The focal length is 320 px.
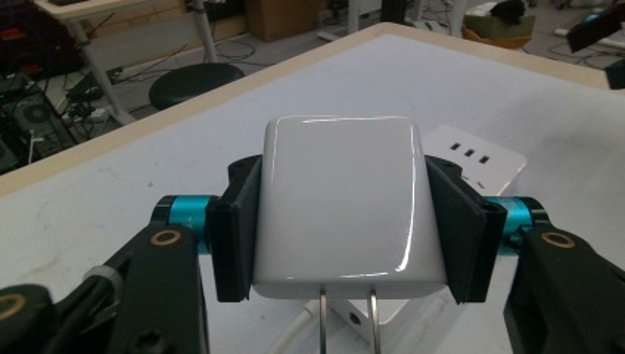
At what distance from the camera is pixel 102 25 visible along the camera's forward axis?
182.8cm

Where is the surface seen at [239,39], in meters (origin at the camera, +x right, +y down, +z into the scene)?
(-0.591, -1.112, 2.570)

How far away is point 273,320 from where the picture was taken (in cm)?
21.6

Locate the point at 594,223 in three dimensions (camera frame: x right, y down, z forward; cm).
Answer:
(23.5, 3.9, 26.4)

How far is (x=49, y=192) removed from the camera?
0.323m

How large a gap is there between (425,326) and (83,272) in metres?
0.259

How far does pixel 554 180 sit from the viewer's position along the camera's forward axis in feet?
0.994

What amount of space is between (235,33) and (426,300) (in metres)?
2.774

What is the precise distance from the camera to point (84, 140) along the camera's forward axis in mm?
1516

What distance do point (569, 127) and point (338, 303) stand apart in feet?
1.154

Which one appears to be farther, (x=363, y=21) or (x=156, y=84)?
(x=363, y=21)

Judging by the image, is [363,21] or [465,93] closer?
[465,93]

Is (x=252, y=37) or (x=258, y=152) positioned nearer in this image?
(x=258, y=152)

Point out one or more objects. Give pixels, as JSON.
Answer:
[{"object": "white plug adapter", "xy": [345, 207]}]

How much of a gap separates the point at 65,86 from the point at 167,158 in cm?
229.0

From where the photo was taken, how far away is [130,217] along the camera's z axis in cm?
29.1

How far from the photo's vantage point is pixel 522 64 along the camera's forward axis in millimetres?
503

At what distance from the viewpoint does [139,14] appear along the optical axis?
1.943 meters
